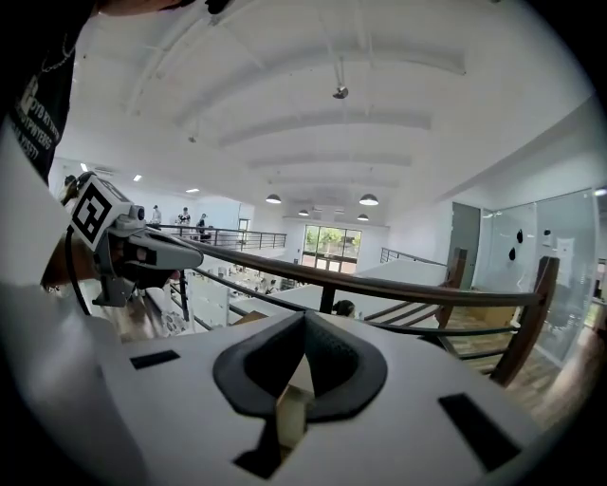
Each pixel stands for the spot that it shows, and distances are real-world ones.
Straight-line distance, pixel (238, 147) to pixel (346, 156): 360 centimetres.
Pixel (238, 147) is at a depth of 404 centimetres.
Looking at pixel (346, 156) and pixel (367, 134), the one further back is pixel (346, 156).
Looking at pixel (436, 226) and pixel (252, 154), the camera sits closer to pixel (436, 226).
Relative to the camera, pixel (374, 318) sits at a depth of 194 centimetres.
Pixel (319, 143) lies at roughly 372 centimetres from the camera.
The 3D distance between pixel (319, 143) and pixel (252, 154) comes to 241 centimetres.
In the real scene, pixel (374, 318) and pixel (436, 226) are separated by 248 centimetres, point to point.
